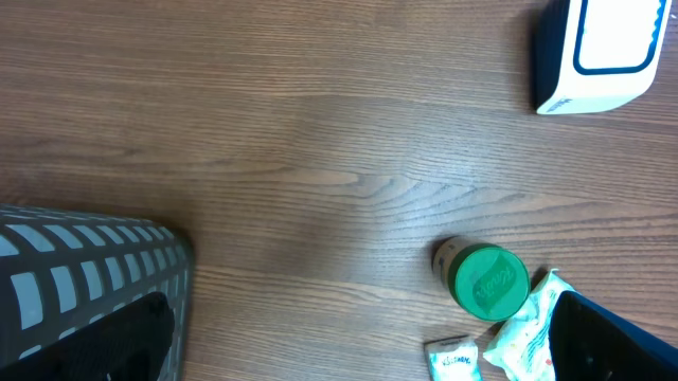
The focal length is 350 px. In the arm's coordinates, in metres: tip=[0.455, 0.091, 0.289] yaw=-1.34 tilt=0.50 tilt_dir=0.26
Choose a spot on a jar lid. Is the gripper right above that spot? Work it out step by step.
Jar lid: pixel (491, 291)
Spot straight below the gripper: (342, 232)
Error right in the image ≈ 0.130 m
Error up in the image ≈ -0.042 m
Image right, in the arm's axes = (cos(yaw), sin(yaw)) = (cos(-1.34), sin(-1.34)) = (0.229, -0.973)
Image up, in the arm's axes = (-sin(yaw), cos(yaw)) = (0.973, 0.229)
Move = error right * image right + error up * image up = 0.130 * (0.229, -0.973) + (-0.042) * (0.973, 0.229) = (-0.011, -0.136) m
New position = tip + move = (0.455, 0.091) + (-0.011, -0.136) = (0.444, -0.045) m
Length of the move = sqrt((-0.011)^2 + (-0.136)^2) = 0.136 m
Lined up (within 0.02 m)? 0.136 >= 0.02, so no
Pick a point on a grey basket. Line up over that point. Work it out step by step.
Grey basket: pixel (86, 260)
Spot straight below the gripper: (342, 232)
Error right in the image ≈ -0.150 m
Error up in the image ≈ -0.004 m
Image right, in the arm's axes = (cos(yaw), sin(yaw)) = (cos(-1.34), sin(-1.34)) = (0.229, -0.973)
Image up, in the arm's axes = (-sin(yaw), cos(yaw)) = (0.973, 0.229)
Move = error right * image right + error up * image up = -0.150 * (0.229, -0.973) + (-0.004) * (0.973, 0.229) = (-0.038, 0.145) m
New position = tip + move = (0.455, 0.091) + (-0.038, 0.145) = (0.417, 0.236) m
Length of the move = sqrt((-0.038)^2 + 0.145^2) = 0.150 m
Already lined up (within 0.02 m)? 0.150 >= 0.02, so no
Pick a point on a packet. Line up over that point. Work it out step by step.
Packet: pixel (450, 352)
Spot straight below the gripper: (342, 232)
Error right in the image ≈ 0.114 m
Error up in the image ≈ -0.120 m
Image right, in the arm's axes = (cos(yaw), sin(yaw)) = (cos(-1.34), sin(-1.34)) = (0.229, -0.973)
Image up, in the arm's axes = (-sin(yaw), cos(yaw)) = (0.973, 0.229)
Move = error right * image right + error up * image up = 0.114 * (0.229, -0.973) + (-0.120) * (0.973, 0.229) = (-0.091, -0.138) m
New position = tip + move = (0.455, 0.091) + (-0.091, -0.138) = (0.364, -0.047) m
Length of the move = sqrt((-0.091)^2 + (-0.138)^2) = 0.165 m
Already lined up (within 0.02 m)? 0.165 >= 0.02, so no
